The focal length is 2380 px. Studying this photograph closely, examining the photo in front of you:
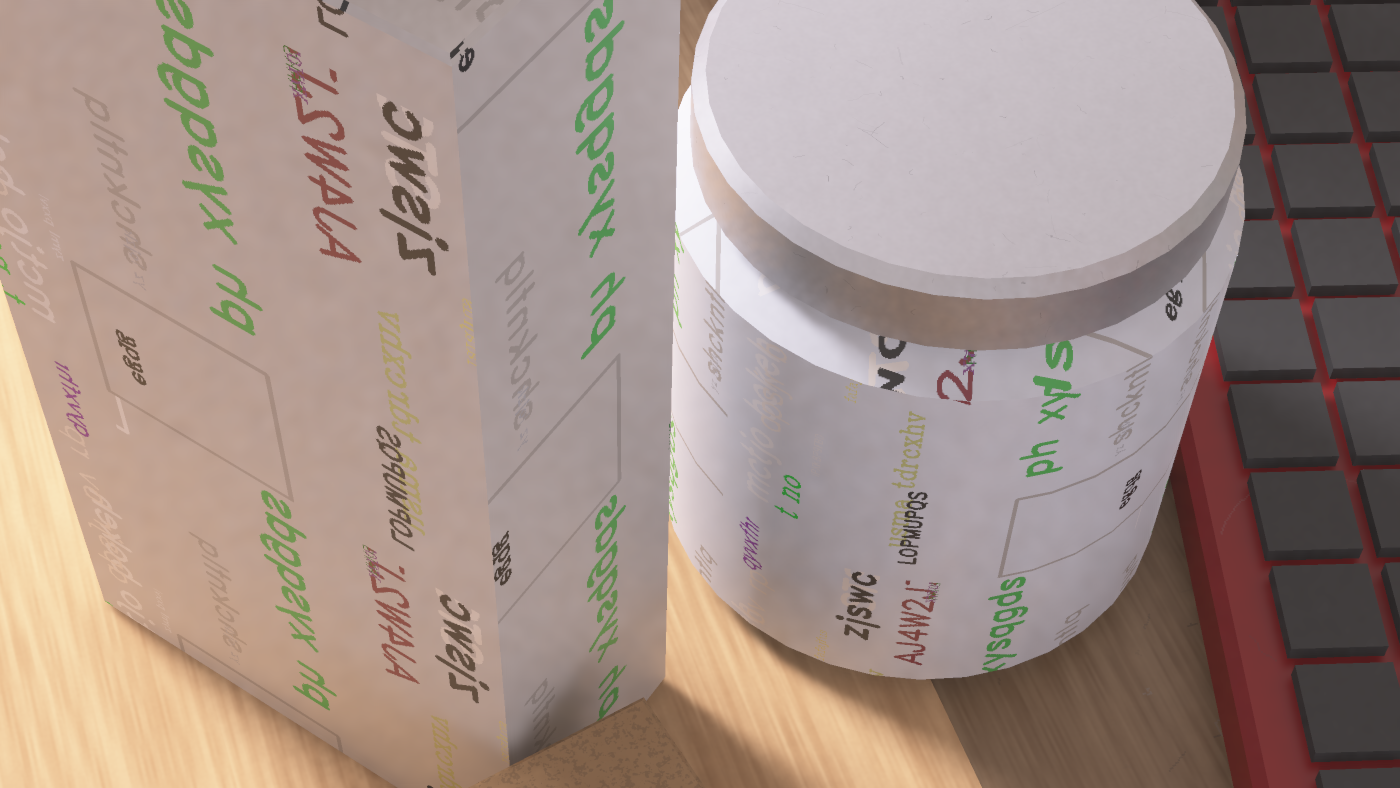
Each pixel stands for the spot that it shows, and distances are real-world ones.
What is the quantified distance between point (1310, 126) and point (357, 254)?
0.244 meters

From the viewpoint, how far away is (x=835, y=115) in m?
0.337

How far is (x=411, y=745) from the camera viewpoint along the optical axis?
0.367m

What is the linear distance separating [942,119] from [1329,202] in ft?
0.447

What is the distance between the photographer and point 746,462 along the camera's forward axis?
0.364m

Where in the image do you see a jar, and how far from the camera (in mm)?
(942, 312), 322 mm

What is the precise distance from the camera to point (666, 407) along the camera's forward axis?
336mm

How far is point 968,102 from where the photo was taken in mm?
339

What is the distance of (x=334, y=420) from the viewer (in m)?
0.305

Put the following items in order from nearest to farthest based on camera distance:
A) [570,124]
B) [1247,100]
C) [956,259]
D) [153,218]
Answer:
[570,124]
[153,218]
[956,259]
[1247,100]

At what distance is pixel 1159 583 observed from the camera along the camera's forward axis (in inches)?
16.23

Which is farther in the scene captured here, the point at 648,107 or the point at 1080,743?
the point at 1080,743

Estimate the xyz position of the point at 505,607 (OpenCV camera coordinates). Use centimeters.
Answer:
(-2.6, 2.8, 31.8)

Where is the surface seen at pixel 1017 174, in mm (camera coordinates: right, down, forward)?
(44, -30, 331)

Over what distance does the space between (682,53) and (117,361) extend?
186 millimetres

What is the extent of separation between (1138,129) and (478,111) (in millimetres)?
124

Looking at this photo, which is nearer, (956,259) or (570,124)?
(570,124)

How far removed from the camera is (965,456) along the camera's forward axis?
0.342 m
